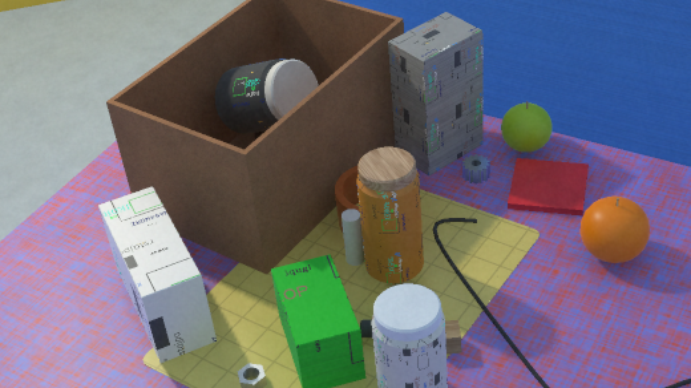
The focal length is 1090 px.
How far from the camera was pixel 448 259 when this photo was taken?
1.208 meters

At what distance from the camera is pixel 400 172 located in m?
1.107

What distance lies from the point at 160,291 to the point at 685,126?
866 mm

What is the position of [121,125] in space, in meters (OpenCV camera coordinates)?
(-0.251, -0.077, 1.219)

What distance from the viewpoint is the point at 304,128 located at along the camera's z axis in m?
1.190

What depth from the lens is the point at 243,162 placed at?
112.2 centimetres

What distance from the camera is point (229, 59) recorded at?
1.358 metres

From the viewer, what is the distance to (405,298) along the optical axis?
3.287 ft

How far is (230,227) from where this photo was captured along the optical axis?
47.58 inches

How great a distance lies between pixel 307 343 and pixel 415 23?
81.3cm

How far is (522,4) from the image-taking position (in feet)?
5.245

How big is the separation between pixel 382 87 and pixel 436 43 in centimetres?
9.1

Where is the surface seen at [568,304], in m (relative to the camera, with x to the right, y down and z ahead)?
(0.234, 0.117, 1.147)

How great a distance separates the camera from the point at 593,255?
1201mm

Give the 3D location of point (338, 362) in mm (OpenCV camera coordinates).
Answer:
(-7, 164, 1065)
